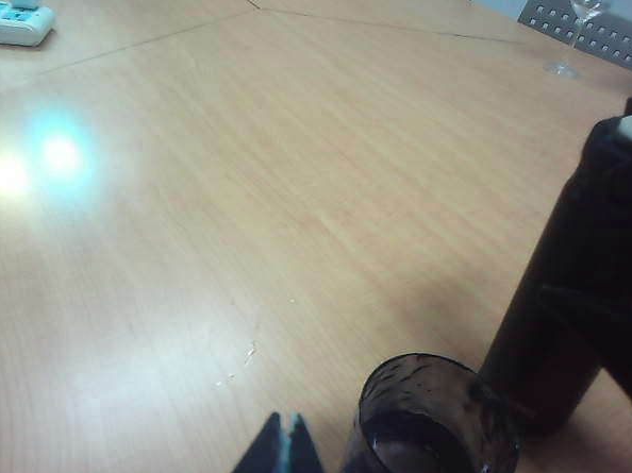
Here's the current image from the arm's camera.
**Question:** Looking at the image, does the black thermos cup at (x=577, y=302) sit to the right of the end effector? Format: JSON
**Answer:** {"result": true}

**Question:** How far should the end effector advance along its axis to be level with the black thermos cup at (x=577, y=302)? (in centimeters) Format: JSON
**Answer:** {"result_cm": 13.0}

